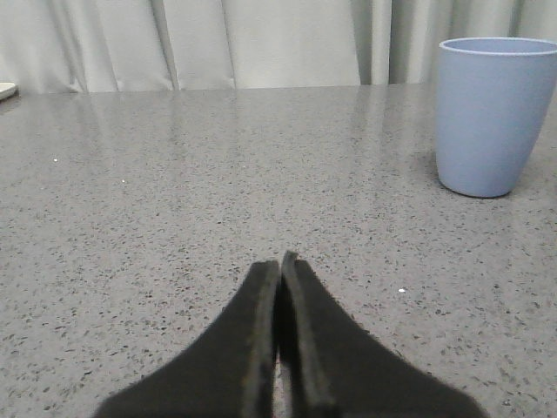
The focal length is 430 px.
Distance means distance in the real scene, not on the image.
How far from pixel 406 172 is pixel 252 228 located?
15.2 cm

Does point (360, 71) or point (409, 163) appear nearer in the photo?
point (409, 163)

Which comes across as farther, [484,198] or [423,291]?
[484,198]

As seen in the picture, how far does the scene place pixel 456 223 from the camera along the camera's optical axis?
0.946 ft

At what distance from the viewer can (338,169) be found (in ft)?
1.231

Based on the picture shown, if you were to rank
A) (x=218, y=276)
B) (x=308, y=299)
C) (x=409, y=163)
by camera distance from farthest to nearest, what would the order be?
1. (x=409, y=163)
2. (x=218, y=276)
3. (x=308, y=299)

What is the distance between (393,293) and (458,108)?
0.469ft

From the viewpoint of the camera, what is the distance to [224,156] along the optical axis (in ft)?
1.352

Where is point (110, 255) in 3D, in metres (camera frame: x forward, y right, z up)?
(0.266, -0.104, -0.041)

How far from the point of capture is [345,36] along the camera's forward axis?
0.635 metres

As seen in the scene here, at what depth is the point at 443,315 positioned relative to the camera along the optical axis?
0.210 metres

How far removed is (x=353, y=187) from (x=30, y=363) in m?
0.241

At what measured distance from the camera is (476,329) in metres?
0.201

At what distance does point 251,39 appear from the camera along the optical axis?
646 mm

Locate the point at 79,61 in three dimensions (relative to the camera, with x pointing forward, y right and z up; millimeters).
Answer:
(656, -304, 195)

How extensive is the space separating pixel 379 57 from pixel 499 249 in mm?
464

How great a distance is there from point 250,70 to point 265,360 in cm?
62.7

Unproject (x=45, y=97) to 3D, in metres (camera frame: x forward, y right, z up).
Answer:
(0.654, -0.355, 0.139)

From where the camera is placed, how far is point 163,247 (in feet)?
0.893

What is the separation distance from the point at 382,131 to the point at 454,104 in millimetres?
171

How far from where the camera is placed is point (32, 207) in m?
0.327

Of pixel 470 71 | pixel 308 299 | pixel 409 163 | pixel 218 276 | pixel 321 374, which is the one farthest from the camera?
pixel 409 163
